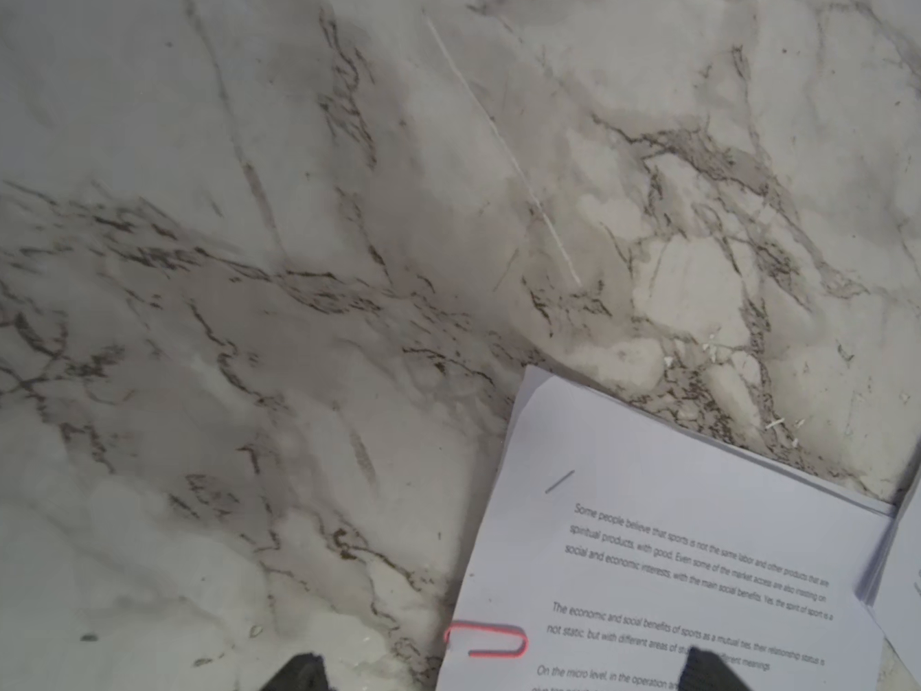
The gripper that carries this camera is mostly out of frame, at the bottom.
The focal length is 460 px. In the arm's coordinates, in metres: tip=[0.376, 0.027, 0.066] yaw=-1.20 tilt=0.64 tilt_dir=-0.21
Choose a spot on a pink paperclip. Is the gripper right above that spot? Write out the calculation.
Pink paperclip: pixel (474, 626)
Going straight down, the gripper lands at: (431, 597)
Offset right in the picture ~ 0.013 m
Offset up in the picture ~ -0.009 m
Picture right, in the arm's axes = (cos(yaw), sin(yaw)) = (cos(-1.20), sin(-1.20)) = (0.362, -0.932)
Picture up, in the arm's axes = (-sin(yaw), cos(yaw)) = (0.932, 0.362)
Move = offset right * picture right + offset up * picture up = 0.013 * (0.362, -0.932) + (-0.009) * (0.932, 0.362) = (-0.004, -0.015) m
Target = tip + move = (0.376, 0.027) + (-0.004, -0.015) = (0.372, 0.012) m
Distance to move = sqrt((-0.004)**2 + (-0.015)**2) = 0.016 m
Lined up (within 0.02 m)? 0.016 < 0.02, so yes
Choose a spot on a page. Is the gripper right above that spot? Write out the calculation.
Page: pixel (648, 549)
Going straight down, the gripper lands at: (431, 597)
Offset right in the picture ~ 0.081 m
Offset up in the picture ~ 0.007 m
Picture right, in the arm's axes = (cos(yaw), sin(yaw)) = (cos(-1.20), sin(-1.20)) = (0.362, -0.932)
Picture up, in the arm's axes = (-sin(yaw), cos(yaw)) = (0.932, 0.362)
Move = offset right * picture right + offset up * picture up = 0.081 * (0.362, -0.932) + 0.007 * (0.932, 0.362) = (0.036, -0.073) m
Target = tip + move = (0.376, 0.027) + (0.036, -0.073) = (0.412, -0.046) m
Distance to move = sqrt(0.036**2 + (-0.073)**2) = 0.081 m
Lined up (within 0.02 m)? 0.081 >= 0.02, so no
